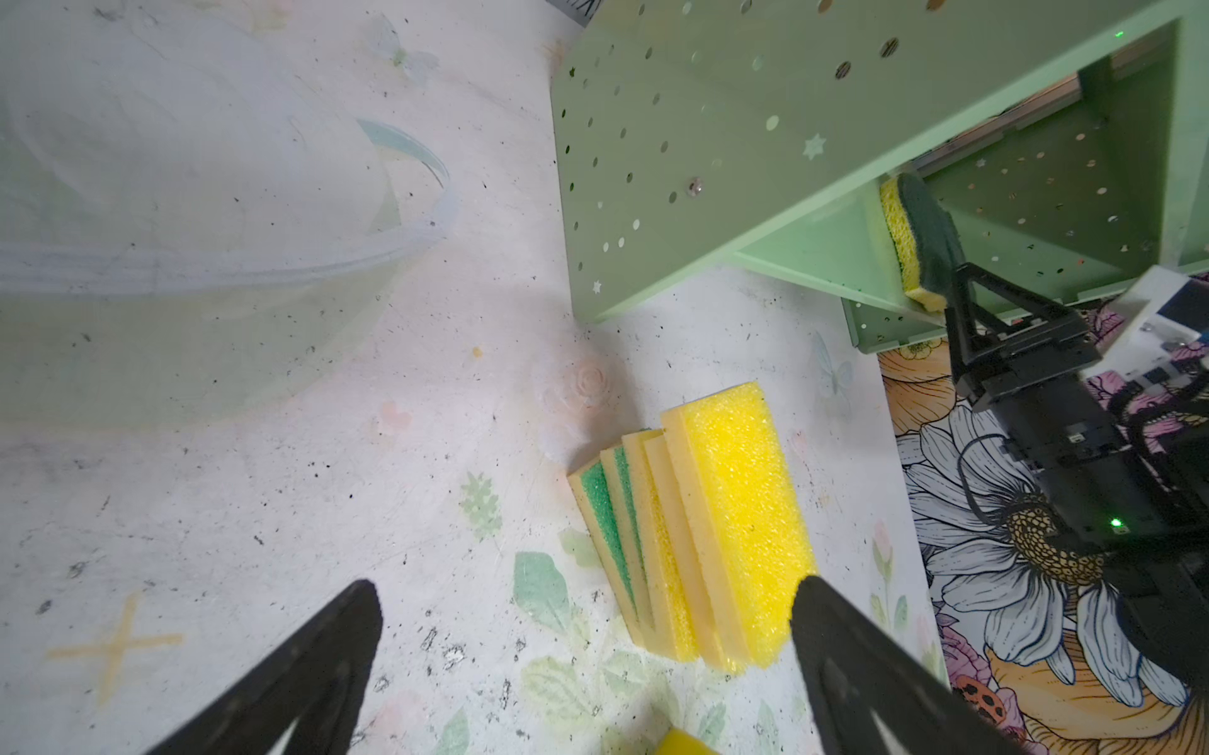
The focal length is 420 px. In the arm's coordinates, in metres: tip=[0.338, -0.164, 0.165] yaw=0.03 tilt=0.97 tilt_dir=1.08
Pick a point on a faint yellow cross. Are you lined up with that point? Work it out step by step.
Faint yellow cross: at (118, 643)
Going straight down, the gripper lands at: (403, 562)
Offset right in the image ~ -0.095 m
Offset up in the image ~ -0.019 m
Image right, in the arm's axes = (cos(yaw), sin(yaw)) = (cos(0.03), sin(0.03)) = (1.000, 0.030)
Image up, in the arm's axes = (-sin(yaw), cos(yaw)) = (-0.030, 1.000)
Move = offset right * image right + offset up * image up = -0.095 * (1.000, 0.030) + (-0.019) * (-0.030, 1.000) = (-0.094, -0.022) m
Target = tip + move = (0.338, -0.164) + (-0.094, -0.022) = (0.244, -0.186) m
Distance to move = sqrt((-0.094)**2 + (-0.022)**2) = 0.097 m
Lined up (within 0.02 m)? 0.097 >= 0.02, so no
